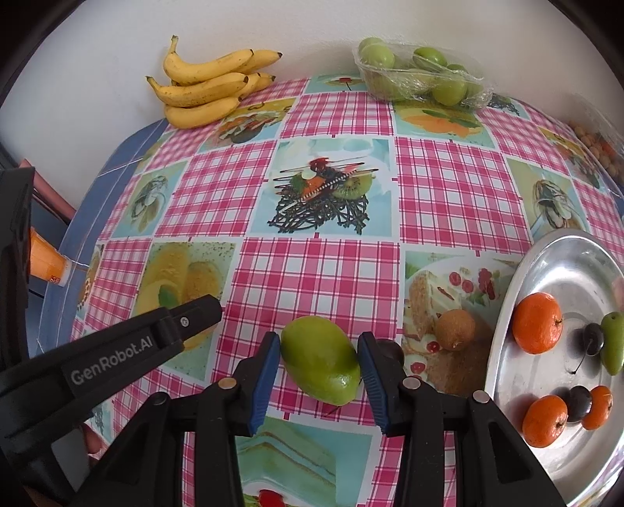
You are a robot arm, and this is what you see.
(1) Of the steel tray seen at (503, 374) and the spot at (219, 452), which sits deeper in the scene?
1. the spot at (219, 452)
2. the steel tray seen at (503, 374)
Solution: 2
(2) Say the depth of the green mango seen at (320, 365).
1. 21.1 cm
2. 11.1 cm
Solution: 2
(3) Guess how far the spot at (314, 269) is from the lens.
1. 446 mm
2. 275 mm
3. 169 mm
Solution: 3
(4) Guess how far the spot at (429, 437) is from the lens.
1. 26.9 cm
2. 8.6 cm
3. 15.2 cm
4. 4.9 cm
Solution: 4
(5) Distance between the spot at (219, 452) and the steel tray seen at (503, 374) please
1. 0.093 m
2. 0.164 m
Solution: 2
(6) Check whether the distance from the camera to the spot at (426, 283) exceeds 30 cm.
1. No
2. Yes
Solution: 1
